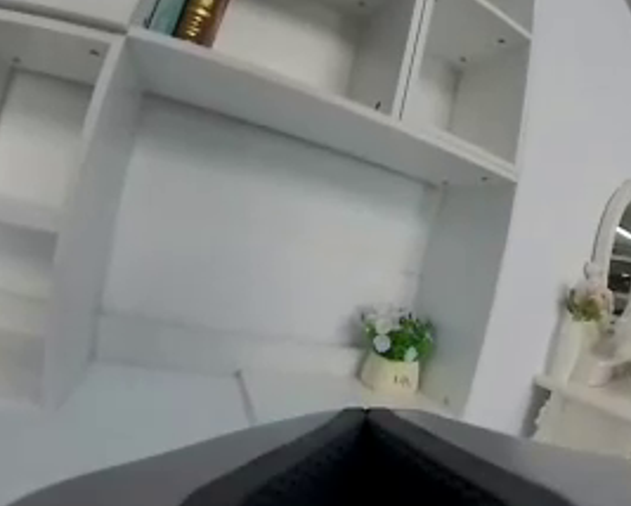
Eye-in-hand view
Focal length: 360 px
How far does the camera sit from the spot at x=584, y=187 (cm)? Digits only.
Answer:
103.7
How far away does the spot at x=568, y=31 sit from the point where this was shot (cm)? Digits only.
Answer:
93.3
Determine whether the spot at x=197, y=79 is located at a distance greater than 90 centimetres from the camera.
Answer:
nope
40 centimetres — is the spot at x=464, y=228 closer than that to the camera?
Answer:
nope
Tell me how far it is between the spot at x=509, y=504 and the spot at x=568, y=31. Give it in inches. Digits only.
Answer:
57.4
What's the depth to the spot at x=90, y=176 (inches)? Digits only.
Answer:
16.9
